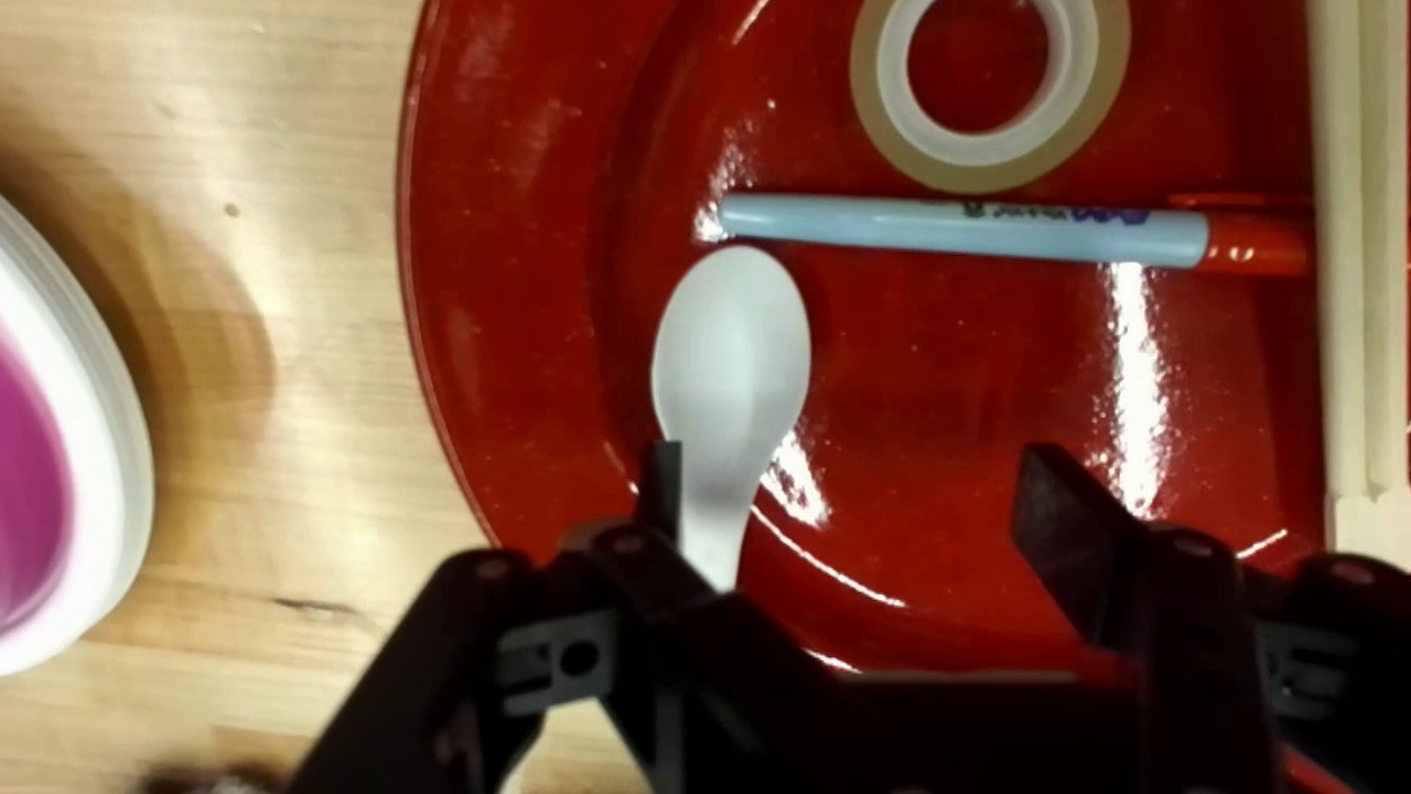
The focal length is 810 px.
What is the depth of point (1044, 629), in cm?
19.1
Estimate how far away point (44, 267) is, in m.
0.174
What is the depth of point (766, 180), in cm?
16.2
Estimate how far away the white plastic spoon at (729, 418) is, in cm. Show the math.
Physical span ≈ 3.0 cm
Edges: (654, 405), (790, 429)
Span in the image = √((790 - 654)² + (429 - 405)²) = 138 px
Depth = focal length · physical span / span in the image = 810 · 3.0 / 138 = 17.6 cm
